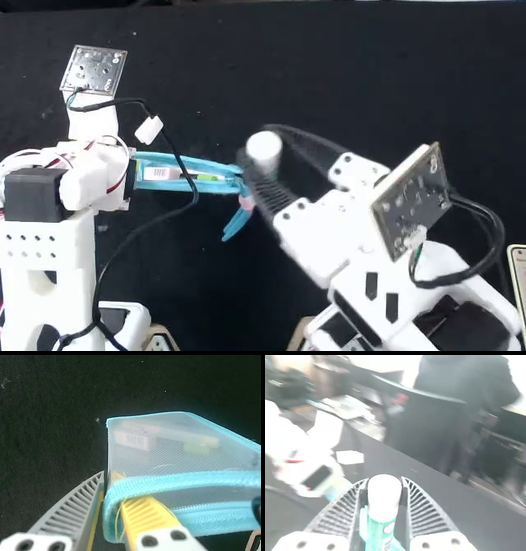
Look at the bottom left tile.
The spot at pixel column 7, row 386 has a depth from the camera of 20.6 cm.
A string stretched from the spot at pixel column 7, row 386 to the spot at pixel column 8, row 533 would measure 19.6 cm.
The depth at the spot at pixel column 70, row 481 is 24.3 cm.
The distance between the lens and the spot at pixel column 161, row 382 is 21.8 cm.
